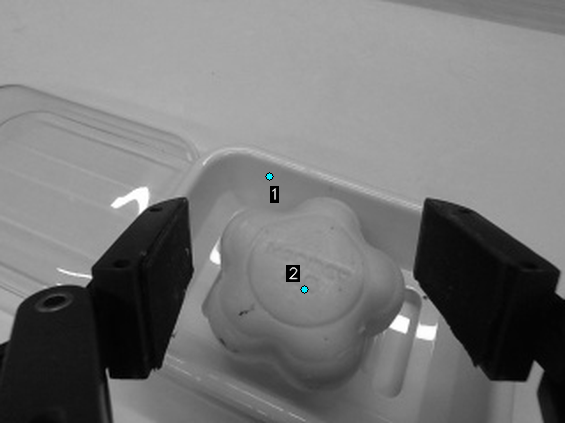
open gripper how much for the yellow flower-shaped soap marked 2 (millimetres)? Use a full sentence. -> A grasp on the yellow flower-shaped soap marked 2 requires a jaw opening of about 60 mm.
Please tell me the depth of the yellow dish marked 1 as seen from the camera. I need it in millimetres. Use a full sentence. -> Looking through the camera, the yellow dish marked 1 is about 160 mm away.
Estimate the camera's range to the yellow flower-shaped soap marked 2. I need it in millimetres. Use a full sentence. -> From where the picture was taken, the yellow flower-shaped soap marked 2 is about 116 mm away.
